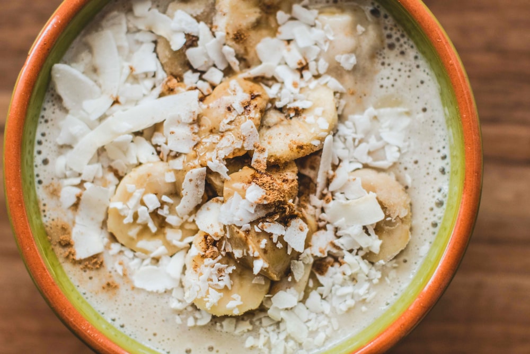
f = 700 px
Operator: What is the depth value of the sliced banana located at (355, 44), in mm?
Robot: Approximately 210 mm
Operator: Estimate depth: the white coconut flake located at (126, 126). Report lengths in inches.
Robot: Approximately 8.1 in
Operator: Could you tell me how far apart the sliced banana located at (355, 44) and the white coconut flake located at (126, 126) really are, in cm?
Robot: Approximately 7.3 cm
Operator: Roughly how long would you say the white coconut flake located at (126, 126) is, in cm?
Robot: Approximately 4.2 cm
